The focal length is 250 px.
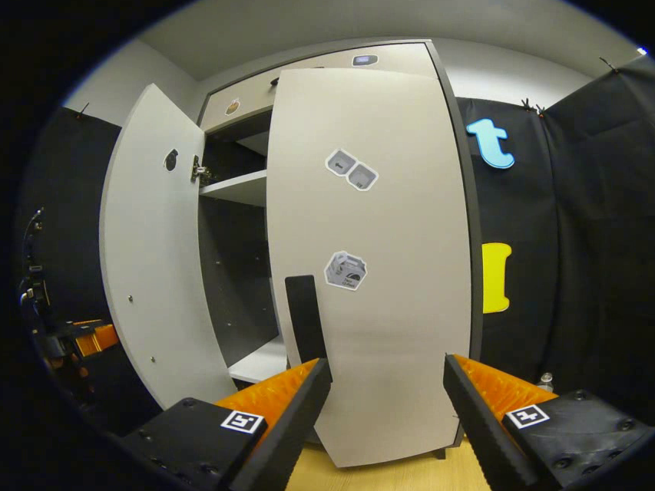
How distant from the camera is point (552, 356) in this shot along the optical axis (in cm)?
68.9

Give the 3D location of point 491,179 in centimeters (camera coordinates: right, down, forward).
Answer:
(66.9, -32.9, 82.5)

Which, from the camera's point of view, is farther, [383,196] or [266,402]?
[383,196]

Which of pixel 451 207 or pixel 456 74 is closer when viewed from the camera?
pixel 451 207

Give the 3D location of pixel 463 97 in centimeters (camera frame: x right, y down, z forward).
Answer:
(60.5, -84.4, 85.6)

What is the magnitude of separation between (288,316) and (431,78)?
19.19 inches

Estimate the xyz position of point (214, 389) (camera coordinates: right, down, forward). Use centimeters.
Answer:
(-25.9, 32.9, 39.3)

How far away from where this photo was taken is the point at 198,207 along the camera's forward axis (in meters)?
0.452

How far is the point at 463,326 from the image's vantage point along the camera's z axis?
0.291 metres

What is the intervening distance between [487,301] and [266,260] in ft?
2.805

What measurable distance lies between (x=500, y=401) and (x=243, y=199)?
2.011ft

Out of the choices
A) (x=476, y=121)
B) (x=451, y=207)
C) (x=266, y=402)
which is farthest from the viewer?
(x=476, y=121)

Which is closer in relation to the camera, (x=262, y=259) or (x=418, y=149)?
(x=418, y=149)

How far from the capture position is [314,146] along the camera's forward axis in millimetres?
323

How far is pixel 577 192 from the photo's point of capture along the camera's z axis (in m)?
0.589

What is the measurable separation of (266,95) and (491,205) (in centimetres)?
91.8

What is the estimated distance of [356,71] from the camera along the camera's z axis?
1.045 feet

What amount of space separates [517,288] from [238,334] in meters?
1.050

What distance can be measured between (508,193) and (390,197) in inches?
33.55

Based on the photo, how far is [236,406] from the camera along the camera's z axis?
0.272 feet

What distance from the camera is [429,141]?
0.300 m

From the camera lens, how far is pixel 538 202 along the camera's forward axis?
76.7cm

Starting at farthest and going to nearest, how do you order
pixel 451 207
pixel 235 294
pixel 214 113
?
1. pixel 235 294
2. pixel 214 113
3. pixel 451 207
